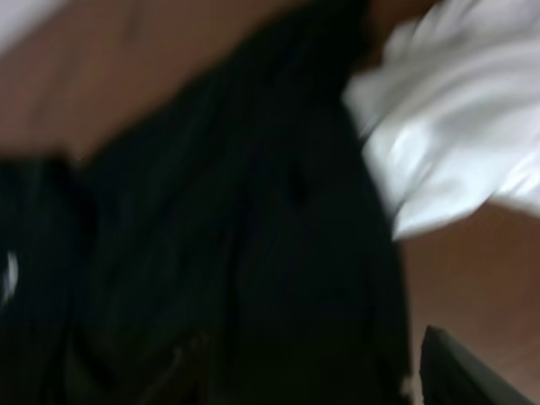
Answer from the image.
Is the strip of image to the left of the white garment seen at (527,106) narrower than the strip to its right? No.
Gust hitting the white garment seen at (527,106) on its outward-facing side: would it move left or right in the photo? Left.
